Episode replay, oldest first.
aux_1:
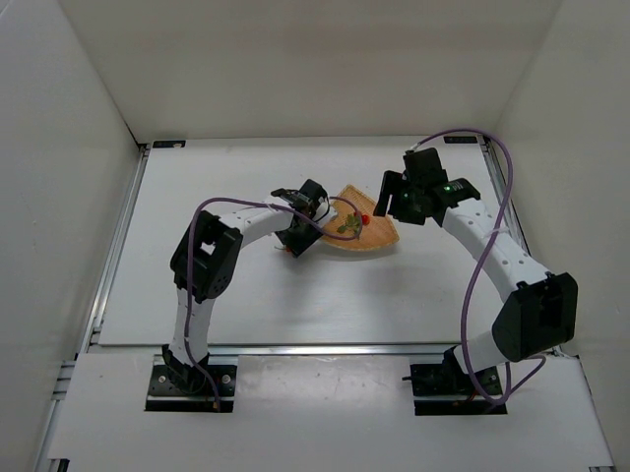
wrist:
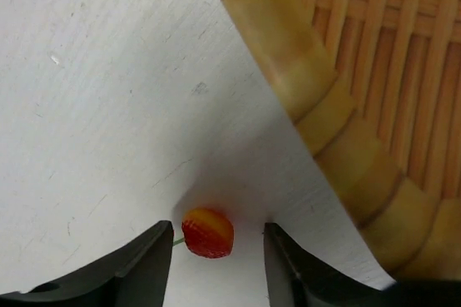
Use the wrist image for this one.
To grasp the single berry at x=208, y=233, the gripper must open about 0.022 meters.
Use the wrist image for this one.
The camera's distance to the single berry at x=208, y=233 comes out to 0.140 meters.
